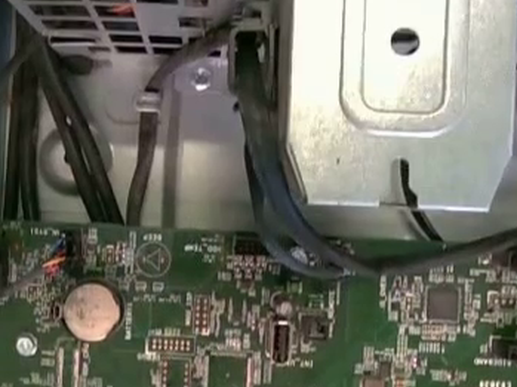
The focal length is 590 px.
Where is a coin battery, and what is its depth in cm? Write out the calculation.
Position in the image: (92, 310)
Endpoints: (69, 332), (113, 288)
Apparent size = √((113 − 69)² + (332 − 288)²) = 62 px
Physical size ≈ 2.2 cm
Distance from the camera = focal length × physical size ÷ apparent size = 590 × 2.2 ÷ 62 = 20.9 cm
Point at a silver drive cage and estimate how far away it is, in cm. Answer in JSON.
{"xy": [399, 71], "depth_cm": 12.4}
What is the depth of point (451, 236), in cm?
21.6
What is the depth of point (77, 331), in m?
0.20
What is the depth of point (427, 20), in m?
0.12
